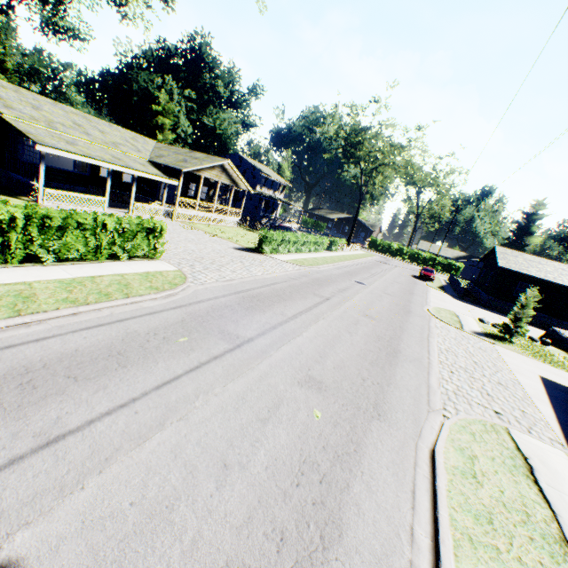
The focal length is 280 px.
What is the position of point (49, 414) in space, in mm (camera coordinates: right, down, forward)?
(-3674, 2035, 4445)

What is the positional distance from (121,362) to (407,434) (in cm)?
655

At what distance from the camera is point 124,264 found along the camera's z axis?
11.3 meters

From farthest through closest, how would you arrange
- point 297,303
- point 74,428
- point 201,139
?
point 201,139 → point 297,303 → point 74,428

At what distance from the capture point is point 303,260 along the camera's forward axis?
2478cm

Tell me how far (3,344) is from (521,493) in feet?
34.7

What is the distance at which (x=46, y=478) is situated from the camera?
11.8 ft

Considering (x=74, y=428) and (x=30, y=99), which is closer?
(x=74, y=428)

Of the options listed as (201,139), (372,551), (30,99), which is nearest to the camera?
(372,551)

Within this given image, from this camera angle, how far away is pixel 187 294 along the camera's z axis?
34.5ft

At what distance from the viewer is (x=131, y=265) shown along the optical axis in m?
11.4

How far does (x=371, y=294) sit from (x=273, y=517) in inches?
679

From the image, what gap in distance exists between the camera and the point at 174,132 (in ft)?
172

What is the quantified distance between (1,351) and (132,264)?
21.8ft

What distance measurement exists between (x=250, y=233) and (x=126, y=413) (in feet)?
94.4

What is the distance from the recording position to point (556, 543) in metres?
4.72

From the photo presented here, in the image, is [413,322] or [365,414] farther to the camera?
[413,322]

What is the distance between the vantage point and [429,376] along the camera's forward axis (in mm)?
9641

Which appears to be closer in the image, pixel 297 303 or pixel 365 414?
pixel 365 414

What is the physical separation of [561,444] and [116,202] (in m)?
31.7

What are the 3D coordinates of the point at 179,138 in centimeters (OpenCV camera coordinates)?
(-1947, -2726, 5303)

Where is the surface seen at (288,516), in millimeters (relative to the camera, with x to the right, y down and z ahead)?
(69, 3288, 4008)

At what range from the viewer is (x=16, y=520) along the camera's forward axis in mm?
3139
